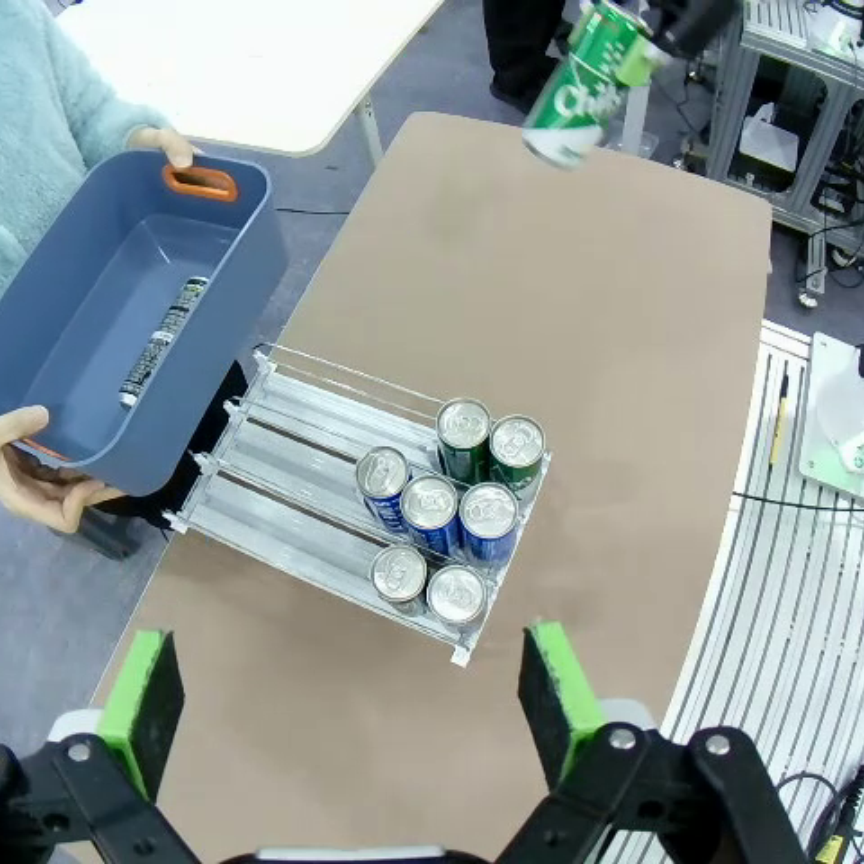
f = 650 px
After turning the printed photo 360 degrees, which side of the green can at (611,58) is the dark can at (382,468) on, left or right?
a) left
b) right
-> a) left
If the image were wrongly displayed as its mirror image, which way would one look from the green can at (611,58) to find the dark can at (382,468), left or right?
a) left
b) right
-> b) right
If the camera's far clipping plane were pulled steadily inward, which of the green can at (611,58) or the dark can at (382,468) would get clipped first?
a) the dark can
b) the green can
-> a) the dark can
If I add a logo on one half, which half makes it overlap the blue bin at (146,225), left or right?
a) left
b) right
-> a) left
